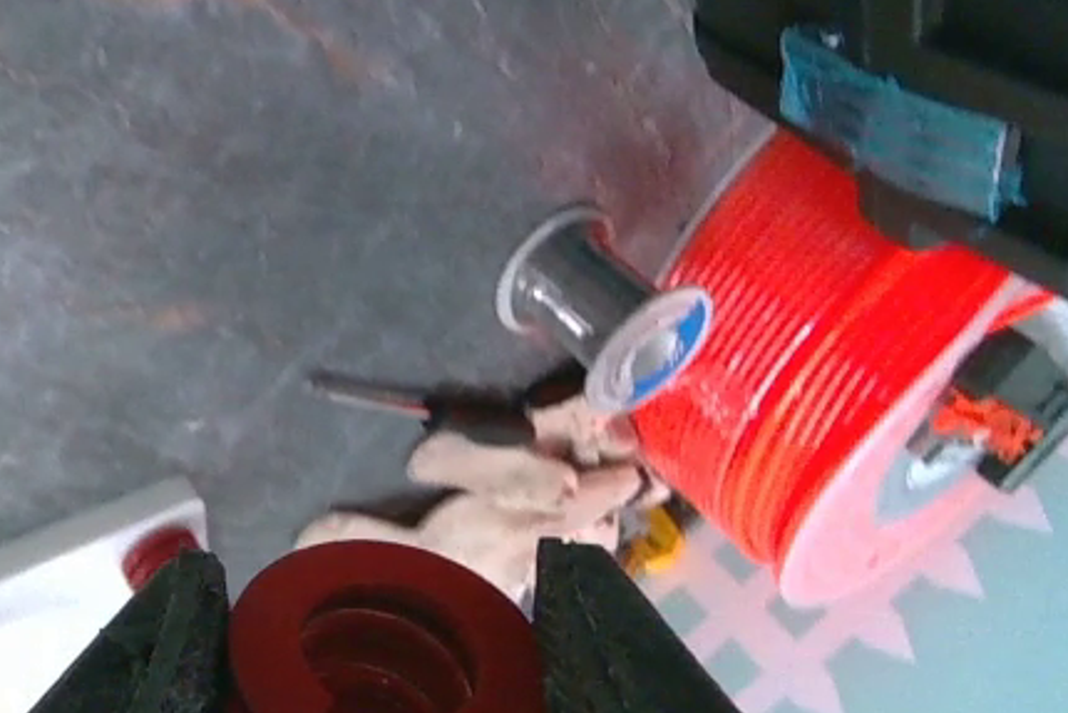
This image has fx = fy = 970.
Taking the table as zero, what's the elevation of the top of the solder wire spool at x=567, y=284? Its top is 5.4cm up.
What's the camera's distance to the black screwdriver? Approximately 43.8cm.
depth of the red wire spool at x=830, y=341 Approximately 42.4cm.
